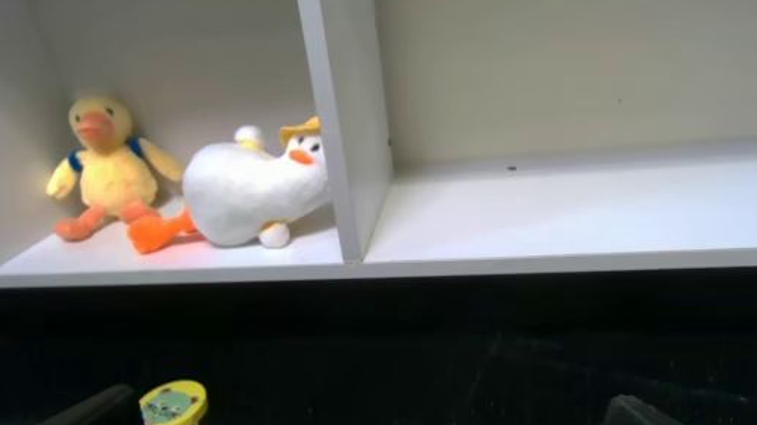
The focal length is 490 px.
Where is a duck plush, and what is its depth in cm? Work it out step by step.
Pixel: (254, 189)
Edges: (219, 144), (233, 243)
Apparent size = √((233 - 219)² + (243 - 144)²) = 100 px
Real size ≈ 7.5 cm
Distance = focal length × real size / apparent size = 490 × 7.5 / 100 = 36.8 cm
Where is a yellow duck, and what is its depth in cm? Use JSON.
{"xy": [117, 185], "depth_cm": 42.1}
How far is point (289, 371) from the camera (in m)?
0.373
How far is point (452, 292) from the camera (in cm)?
43.4
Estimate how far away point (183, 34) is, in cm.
43.3
